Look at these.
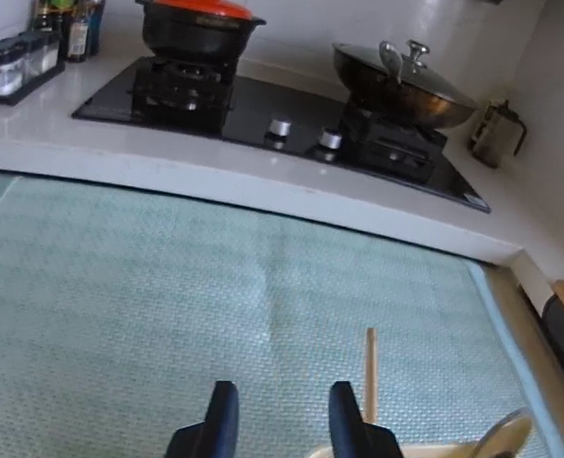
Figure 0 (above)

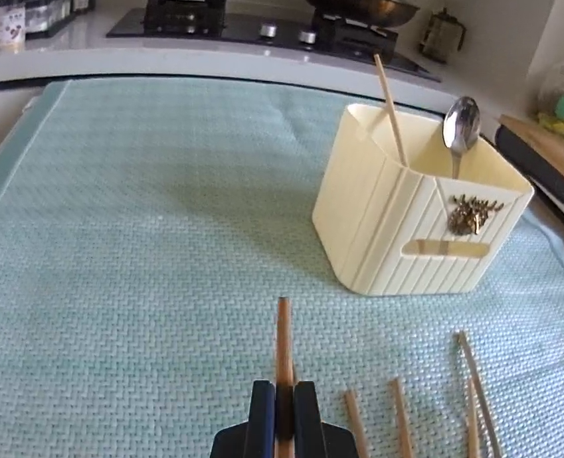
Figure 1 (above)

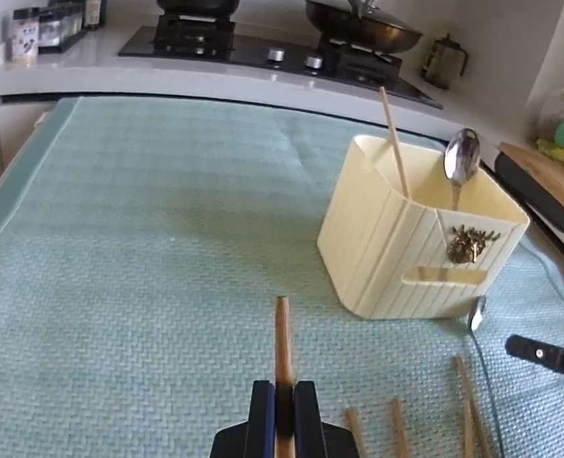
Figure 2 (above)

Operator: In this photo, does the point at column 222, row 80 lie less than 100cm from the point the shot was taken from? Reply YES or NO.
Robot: YES
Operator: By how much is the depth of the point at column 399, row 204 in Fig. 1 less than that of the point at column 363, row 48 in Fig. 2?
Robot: 71.5cm
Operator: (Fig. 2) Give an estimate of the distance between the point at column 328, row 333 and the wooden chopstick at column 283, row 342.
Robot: 21.5cm
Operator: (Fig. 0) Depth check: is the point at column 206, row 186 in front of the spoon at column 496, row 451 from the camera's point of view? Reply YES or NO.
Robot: NO
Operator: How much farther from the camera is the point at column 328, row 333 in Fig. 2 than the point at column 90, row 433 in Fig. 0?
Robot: 7.4cm
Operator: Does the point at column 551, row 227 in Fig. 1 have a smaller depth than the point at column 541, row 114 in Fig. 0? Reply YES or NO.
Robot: YES
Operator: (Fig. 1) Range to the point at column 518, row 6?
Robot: 90.5cm
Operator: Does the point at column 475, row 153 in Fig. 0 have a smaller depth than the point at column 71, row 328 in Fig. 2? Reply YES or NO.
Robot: NO
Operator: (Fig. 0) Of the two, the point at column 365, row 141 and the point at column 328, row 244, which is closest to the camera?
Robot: the point at column 328, row 244
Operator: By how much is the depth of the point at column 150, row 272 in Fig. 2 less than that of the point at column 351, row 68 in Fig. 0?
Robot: 38.3cm
